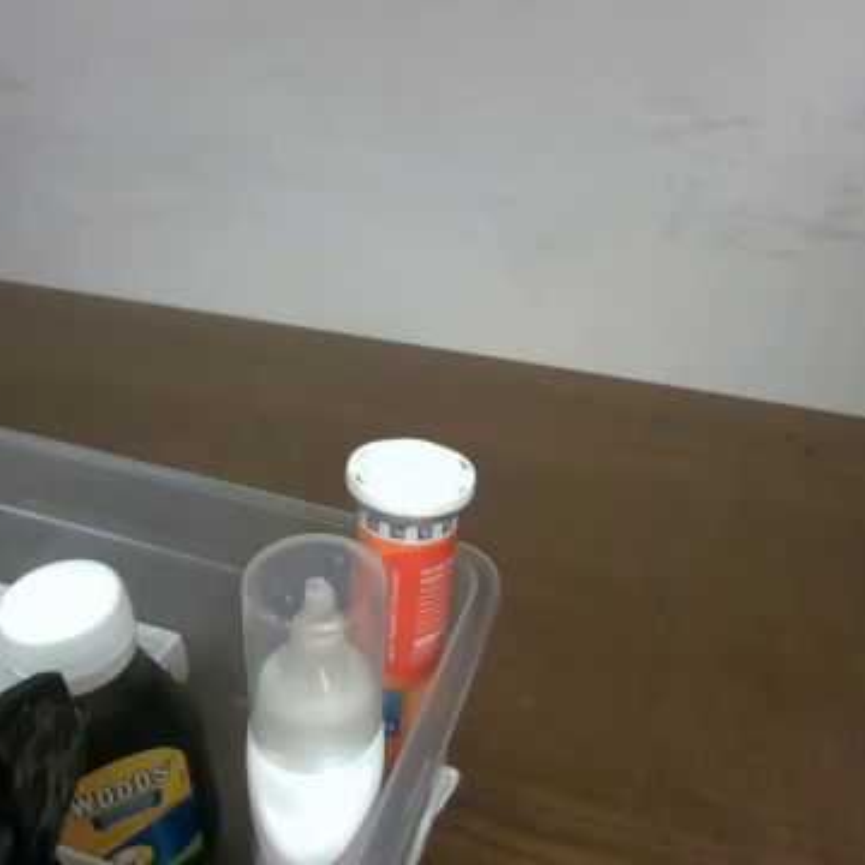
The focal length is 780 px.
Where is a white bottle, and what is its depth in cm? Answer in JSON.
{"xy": [318, 705], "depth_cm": 16.5}
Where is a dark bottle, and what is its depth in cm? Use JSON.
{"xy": [140, 820], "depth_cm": 21.2}
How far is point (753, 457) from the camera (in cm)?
52.1
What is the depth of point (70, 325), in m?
0.636
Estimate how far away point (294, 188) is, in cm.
61.4
